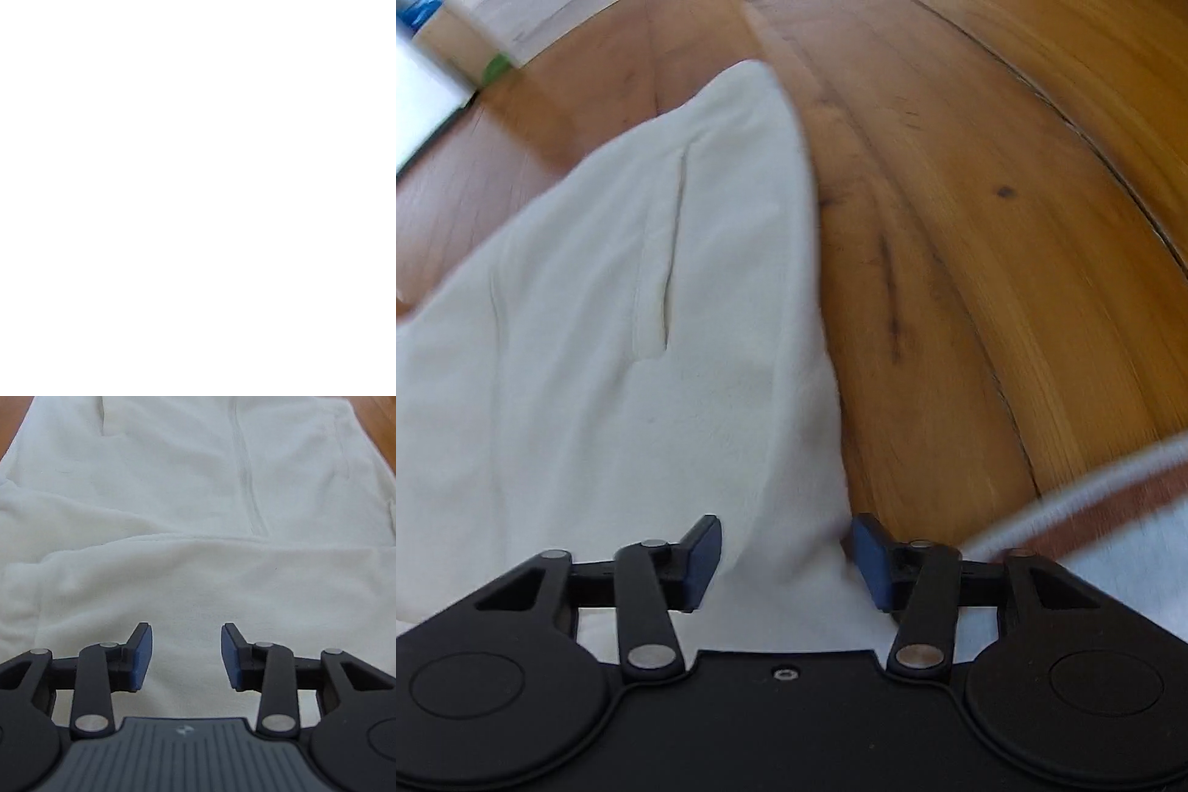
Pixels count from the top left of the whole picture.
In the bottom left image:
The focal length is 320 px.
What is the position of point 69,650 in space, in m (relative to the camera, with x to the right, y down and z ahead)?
(-0.077, 0.035, 0.180)

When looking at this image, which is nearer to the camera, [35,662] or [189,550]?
[35,662]

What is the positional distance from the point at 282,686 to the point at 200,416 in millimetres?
338

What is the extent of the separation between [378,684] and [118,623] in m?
0.152

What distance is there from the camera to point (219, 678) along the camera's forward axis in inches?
7.98

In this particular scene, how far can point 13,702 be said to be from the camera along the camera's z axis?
0.208 ft

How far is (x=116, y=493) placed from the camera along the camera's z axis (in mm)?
250

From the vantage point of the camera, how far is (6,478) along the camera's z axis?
0.227m

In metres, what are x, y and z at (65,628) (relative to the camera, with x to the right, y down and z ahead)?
(-0.081, 0.022, 0.182)

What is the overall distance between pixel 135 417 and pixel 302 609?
256mm

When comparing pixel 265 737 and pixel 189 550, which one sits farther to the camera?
pixel 189 550

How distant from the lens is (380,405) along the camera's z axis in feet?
1.848

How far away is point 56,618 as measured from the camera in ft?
0.604

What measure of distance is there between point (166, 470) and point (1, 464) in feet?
0.516

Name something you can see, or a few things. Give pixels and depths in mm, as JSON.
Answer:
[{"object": "whole white fleece garment", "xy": [201, 473], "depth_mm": 284}]

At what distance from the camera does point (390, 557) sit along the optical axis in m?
0.292

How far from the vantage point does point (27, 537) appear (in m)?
0.209

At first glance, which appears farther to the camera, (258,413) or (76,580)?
(258,413)
